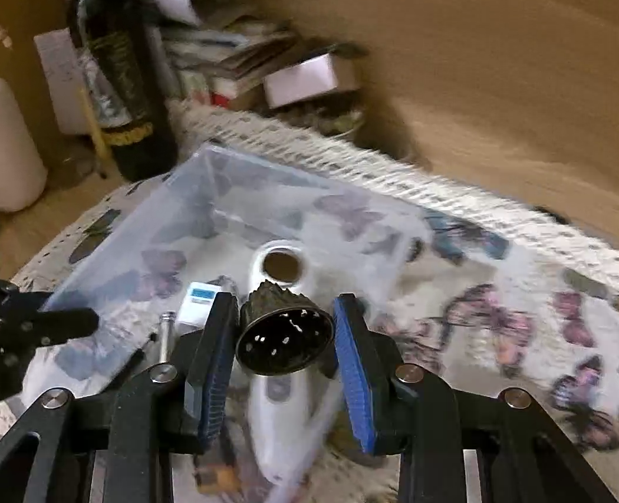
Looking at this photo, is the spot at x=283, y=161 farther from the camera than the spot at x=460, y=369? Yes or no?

Yes.

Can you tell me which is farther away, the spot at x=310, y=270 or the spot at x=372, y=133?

The spot at x=372, y=133 lies farther out.

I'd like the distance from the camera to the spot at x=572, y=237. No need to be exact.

Roughly 262 mm.

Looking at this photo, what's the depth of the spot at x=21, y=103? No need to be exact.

309 mm, roughly.

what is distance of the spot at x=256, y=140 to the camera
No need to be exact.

Looks like 333 mm.

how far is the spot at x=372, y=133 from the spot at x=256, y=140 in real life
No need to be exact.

135 mm

